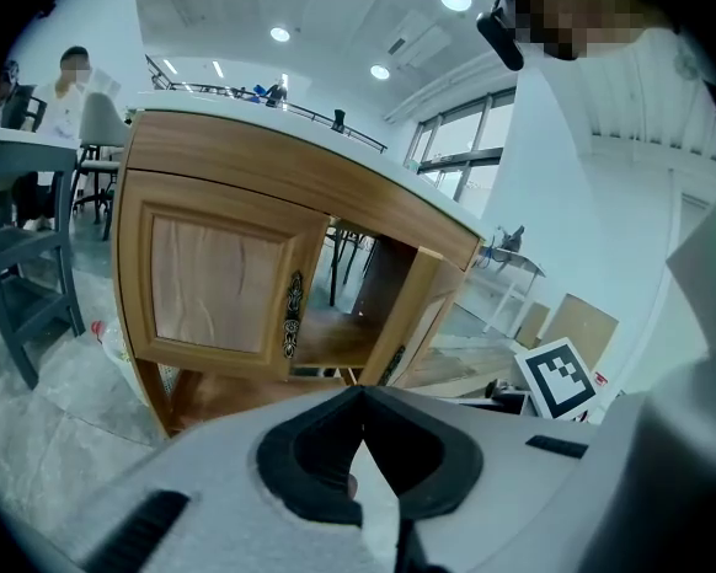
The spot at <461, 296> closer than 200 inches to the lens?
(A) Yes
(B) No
A
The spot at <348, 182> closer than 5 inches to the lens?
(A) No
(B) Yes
A
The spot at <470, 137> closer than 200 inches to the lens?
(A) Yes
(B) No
A
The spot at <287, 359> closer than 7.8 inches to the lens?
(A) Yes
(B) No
B
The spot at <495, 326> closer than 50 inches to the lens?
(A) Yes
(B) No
B
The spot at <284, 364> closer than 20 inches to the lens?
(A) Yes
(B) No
A
